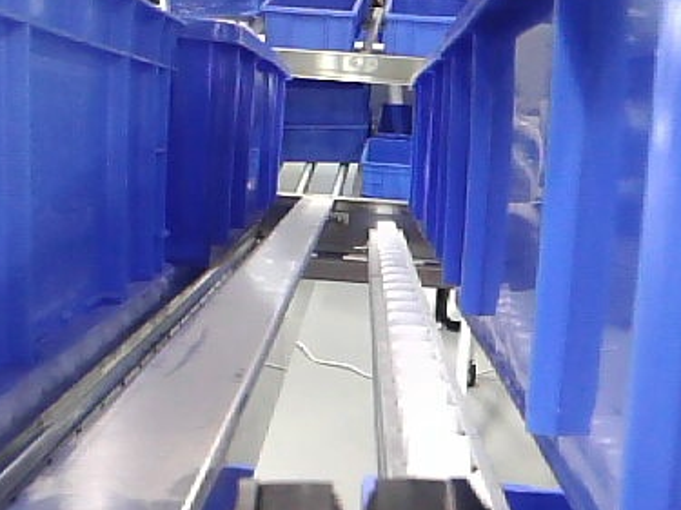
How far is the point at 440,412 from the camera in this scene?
395mm

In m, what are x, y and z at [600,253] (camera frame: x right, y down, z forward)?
(0.072, 0.000, 0.249)

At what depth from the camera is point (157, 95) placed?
51.2cm

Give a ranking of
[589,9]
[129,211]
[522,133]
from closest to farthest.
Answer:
[589,9], [522,133], [129,211]

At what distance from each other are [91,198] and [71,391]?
0.292 feet

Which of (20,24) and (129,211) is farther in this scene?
(129,211)

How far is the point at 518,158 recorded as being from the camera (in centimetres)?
39.6

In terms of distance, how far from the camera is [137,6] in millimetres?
447

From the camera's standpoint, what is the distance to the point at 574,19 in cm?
24.6

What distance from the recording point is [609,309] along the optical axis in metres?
0.249

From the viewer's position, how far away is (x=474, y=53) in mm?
444

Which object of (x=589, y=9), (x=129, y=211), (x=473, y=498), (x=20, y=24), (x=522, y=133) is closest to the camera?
(x=473, y=498)

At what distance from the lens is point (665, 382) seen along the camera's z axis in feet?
0.582

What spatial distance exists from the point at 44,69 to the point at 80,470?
0.145 meters

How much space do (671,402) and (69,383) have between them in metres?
0.276

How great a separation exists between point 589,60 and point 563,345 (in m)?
0.083

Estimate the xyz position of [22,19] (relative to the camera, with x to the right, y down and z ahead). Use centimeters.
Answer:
(-10.4, -7.7, 30.1)

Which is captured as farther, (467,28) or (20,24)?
(467,28)

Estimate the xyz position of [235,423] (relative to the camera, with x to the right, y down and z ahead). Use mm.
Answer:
(-43, 70, 366)

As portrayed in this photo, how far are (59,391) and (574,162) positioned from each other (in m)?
0.232

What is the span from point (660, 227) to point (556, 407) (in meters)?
0.113

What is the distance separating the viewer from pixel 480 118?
443 millimetres

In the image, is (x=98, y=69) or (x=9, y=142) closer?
(x=9, y=142)
